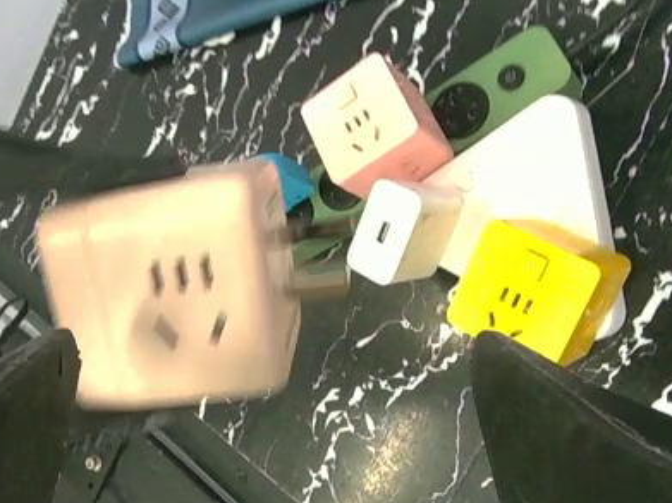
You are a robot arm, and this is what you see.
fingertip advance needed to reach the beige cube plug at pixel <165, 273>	0.8 inches
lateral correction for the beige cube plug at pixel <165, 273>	Left
